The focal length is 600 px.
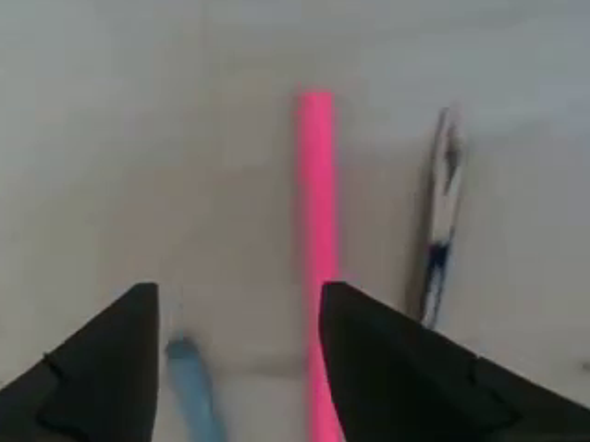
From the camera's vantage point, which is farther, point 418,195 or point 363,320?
point 418,195

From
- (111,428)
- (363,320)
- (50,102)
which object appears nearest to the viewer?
(111,428)

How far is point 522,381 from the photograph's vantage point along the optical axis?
0.075 meters

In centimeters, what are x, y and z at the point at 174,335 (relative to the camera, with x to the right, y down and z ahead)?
(-3.0, 2.8, 14.5)

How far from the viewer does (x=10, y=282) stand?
13.6 cm

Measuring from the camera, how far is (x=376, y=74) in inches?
5.44

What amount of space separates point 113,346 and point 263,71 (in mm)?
78

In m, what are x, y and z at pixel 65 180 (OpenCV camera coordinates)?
(-0.053, -0.009, 0.133)

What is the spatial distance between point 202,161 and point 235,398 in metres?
0.060

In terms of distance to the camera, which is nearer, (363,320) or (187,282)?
(363,320)

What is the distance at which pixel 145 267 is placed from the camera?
0.140 meters

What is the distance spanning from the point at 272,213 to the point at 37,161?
0.056 meters

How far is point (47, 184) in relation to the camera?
0.434 feet

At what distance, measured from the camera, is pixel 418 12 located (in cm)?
13.6

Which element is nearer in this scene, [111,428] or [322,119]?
[111,428]

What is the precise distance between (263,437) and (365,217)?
6.1cm

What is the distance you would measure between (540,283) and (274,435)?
74mm

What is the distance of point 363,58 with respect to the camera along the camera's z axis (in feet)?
0.449

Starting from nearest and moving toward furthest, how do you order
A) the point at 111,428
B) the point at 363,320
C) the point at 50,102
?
1. the point at 111,428
2. the point at 363,320
3. the point at 50,102

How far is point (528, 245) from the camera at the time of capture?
15.2 centimetres

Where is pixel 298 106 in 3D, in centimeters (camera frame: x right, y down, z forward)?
(0.0, -2.6, 13.7)

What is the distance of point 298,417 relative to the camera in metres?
0.154

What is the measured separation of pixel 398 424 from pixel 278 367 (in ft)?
0.242
